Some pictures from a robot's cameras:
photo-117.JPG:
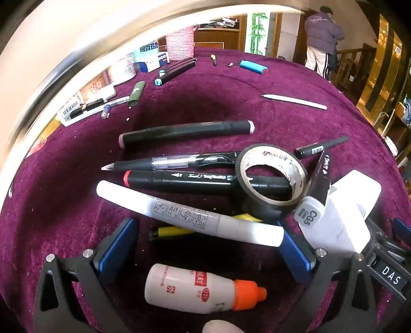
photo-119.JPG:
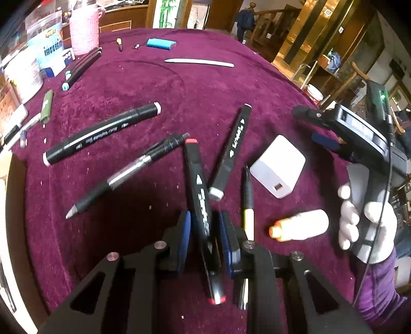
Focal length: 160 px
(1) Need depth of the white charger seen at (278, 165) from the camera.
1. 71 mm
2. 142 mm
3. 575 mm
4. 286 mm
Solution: 2
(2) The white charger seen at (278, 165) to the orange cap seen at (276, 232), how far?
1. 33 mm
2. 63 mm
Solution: 2
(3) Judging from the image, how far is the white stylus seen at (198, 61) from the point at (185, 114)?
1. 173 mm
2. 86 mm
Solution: 1
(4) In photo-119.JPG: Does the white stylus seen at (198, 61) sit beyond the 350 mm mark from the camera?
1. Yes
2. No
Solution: 2
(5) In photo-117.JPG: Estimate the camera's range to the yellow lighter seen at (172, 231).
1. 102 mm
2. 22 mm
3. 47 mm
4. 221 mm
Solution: 1
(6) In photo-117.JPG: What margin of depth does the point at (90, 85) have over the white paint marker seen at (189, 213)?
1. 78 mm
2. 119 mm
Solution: 2
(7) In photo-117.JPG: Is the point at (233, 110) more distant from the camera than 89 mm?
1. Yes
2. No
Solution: 1
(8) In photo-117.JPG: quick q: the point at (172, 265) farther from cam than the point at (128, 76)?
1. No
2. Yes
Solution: 1
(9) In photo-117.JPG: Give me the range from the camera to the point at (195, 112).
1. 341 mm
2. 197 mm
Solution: 2
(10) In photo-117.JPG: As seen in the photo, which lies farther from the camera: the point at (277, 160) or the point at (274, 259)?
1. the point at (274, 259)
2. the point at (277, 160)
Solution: 2
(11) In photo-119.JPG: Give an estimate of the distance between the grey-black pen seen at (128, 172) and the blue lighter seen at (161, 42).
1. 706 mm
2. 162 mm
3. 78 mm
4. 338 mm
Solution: 4
